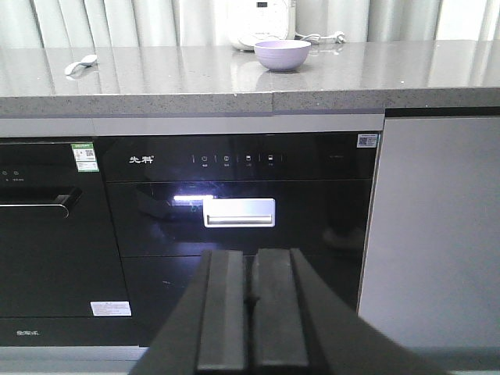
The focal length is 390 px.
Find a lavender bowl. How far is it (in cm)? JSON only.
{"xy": [278, 55], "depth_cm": 86.5}
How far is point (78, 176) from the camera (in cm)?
84.4
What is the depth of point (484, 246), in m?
0.92
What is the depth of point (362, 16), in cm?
128.0
